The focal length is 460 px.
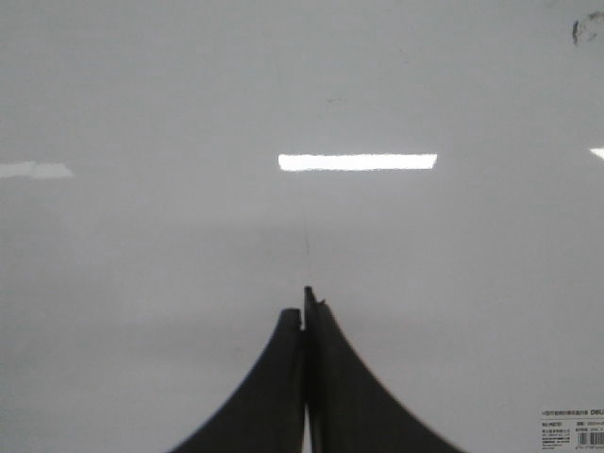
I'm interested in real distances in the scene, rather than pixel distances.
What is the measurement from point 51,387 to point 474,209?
1.053 feet

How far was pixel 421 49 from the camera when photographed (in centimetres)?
30.4

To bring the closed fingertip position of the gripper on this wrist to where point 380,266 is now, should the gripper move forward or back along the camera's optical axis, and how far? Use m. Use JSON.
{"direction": "forward", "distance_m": 0.199}

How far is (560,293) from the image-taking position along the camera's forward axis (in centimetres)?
31.0

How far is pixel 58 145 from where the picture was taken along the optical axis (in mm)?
322

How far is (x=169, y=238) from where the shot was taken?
1.058 feet

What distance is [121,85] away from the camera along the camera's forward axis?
317 mm

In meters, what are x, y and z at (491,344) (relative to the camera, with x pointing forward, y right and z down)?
(0.316, 0.130, 0.087)

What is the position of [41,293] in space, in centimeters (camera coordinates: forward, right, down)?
(33.0, -18.1, 5.5)

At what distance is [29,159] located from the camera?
32.4 cm

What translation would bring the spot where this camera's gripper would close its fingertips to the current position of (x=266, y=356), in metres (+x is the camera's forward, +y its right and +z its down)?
(-0.028, -0.009, -0.005)

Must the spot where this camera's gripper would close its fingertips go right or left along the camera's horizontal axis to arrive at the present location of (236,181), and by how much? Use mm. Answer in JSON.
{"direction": "left", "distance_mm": 46}

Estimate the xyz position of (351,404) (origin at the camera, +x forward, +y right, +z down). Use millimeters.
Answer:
(72, 8, 29)

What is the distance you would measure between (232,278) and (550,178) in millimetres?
221

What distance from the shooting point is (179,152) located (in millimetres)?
318

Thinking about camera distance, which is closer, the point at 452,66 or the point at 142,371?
the point at 452,66

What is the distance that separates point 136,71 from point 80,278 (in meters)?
0.149

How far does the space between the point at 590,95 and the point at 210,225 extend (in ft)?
0.857

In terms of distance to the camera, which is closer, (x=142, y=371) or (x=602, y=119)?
(x=602, y=119)

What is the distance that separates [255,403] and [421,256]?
10.06 inches

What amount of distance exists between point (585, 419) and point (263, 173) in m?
0.276

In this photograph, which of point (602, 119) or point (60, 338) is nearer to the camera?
point (602, 119)

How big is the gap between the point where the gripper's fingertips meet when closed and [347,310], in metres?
0.208

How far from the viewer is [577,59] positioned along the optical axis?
29.9 centimetres

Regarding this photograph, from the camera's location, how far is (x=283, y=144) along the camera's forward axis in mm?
314
